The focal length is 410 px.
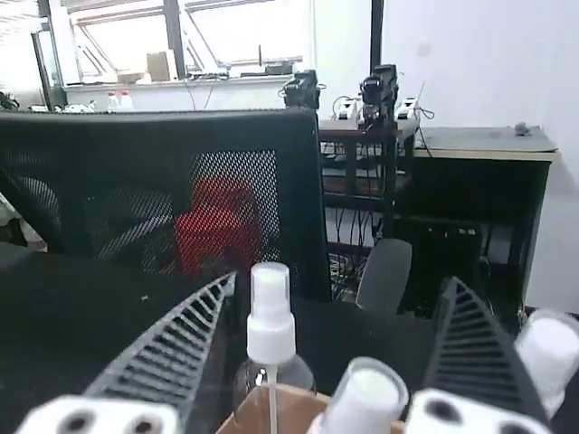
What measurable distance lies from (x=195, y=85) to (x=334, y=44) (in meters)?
0.890

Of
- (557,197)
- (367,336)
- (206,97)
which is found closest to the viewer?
(367,336)

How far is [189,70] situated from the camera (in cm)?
250.4

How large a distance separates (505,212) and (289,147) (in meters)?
1.619

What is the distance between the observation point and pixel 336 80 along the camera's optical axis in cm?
201.9

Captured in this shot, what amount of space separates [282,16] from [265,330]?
2.184 m

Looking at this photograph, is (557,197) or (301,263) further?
(557,197)

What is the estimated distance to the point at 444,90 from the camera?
6.179 feet

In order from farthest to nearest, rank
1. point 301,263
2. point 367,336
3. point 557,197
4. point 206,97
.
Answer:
point 206,97, point 557,197, point 301,263, point 367,336

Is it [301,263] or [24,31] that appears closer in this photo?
[301,263]

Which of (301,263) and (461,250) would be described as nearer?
(301,263)

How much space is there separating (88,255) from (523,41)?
1821 millimetres

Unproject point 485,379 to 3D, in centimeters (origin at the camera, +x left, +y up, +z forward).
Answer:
(-4.1, -3.4, 8.3)

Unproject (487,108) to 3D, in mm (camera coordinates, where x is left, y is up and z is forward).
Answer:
(-896, 462, 1824)

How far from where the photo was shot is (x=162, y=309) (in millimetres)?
410

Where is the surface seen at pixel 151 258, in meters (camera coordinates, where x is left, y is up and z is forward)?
(0.176, -0.059, 0.545)

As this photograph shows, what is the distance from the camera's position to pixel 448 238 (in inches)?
69.80

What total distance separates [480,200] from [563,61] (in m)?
0.603

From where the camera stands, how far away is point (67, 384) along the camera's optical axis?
1.059 feet

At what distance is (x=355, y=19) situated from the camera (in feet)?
6.180

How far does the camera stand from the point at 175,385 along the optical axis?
0.086 m

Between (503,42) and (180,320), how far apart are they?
1.992 meters

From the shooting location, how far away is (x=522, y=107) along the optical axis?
1.750 meters
